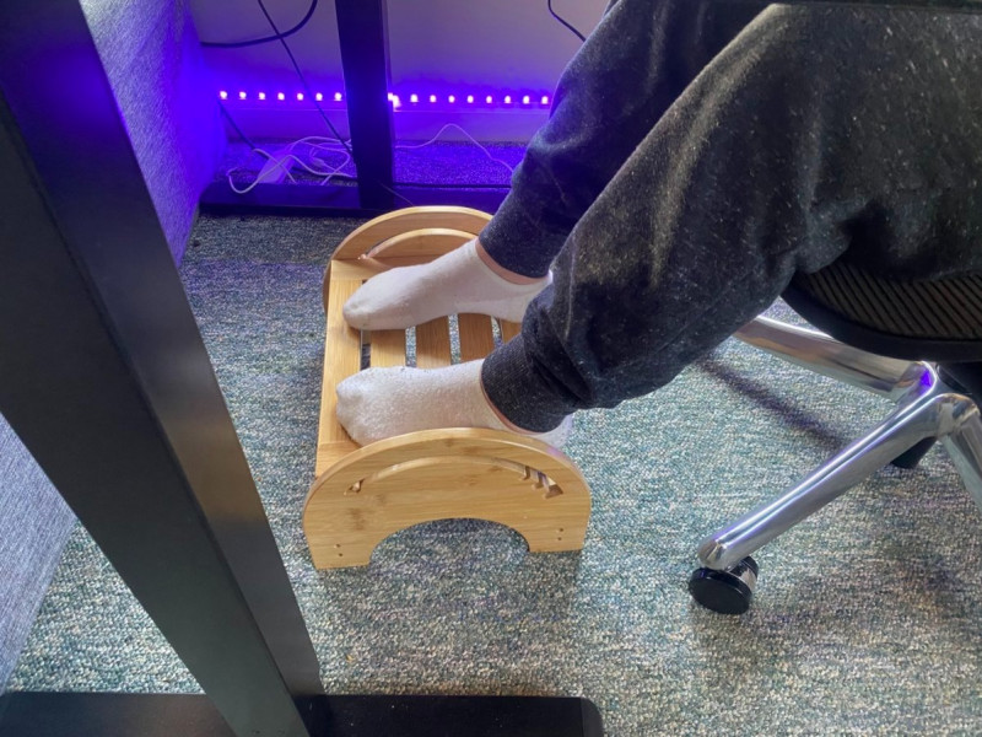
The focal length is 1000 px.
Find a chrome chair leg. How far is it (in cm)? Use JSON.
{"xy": [832, 356], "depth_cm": 117.2}
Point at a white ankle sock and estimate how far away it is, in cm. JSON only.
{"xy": [421, 403], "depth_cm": 99.7}
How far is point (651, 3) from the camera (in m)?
0.87
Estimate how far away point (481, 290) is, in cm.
109.9
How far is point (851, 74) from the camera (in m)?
0.69
